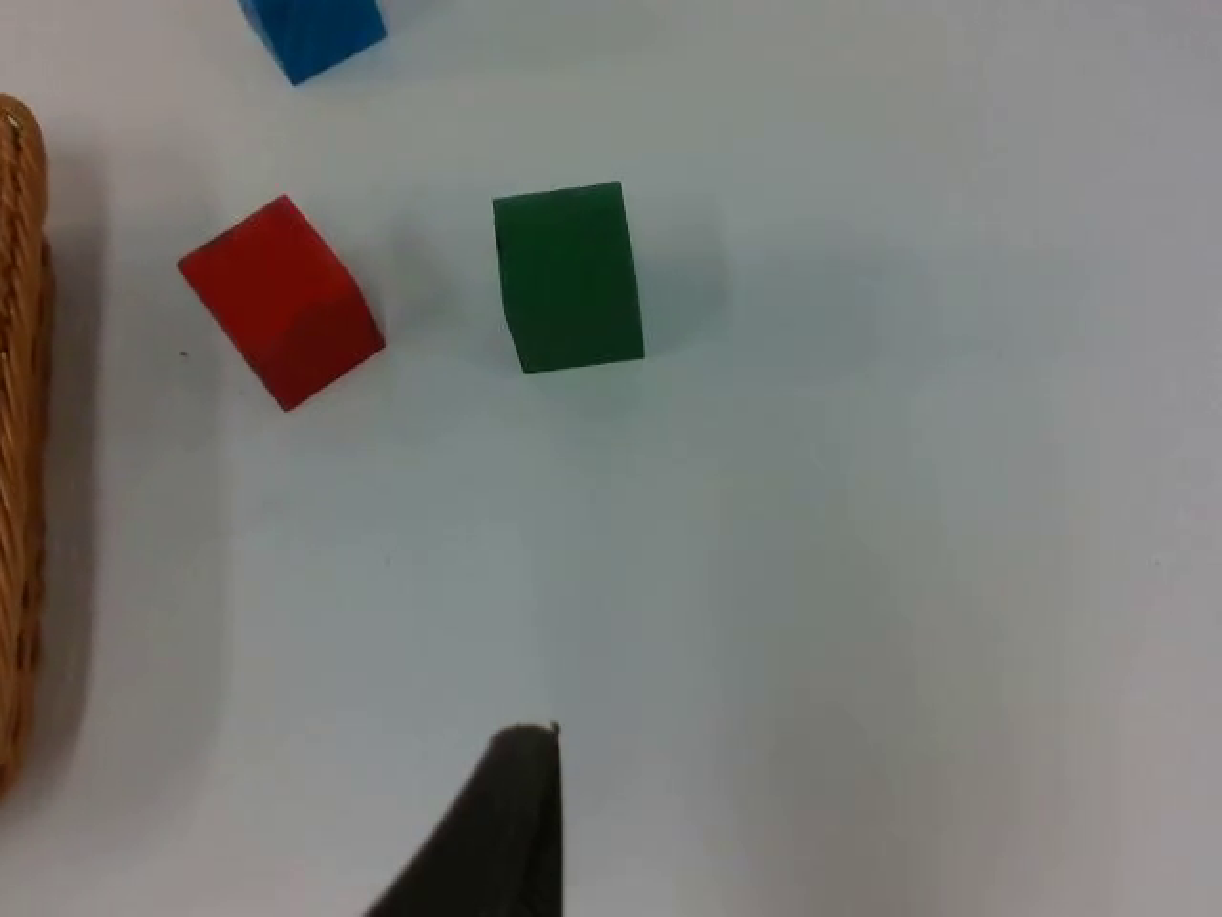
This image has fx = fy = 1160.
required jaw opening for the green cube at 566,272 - 4.9 cm
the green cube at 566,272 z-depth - 41.7 cm
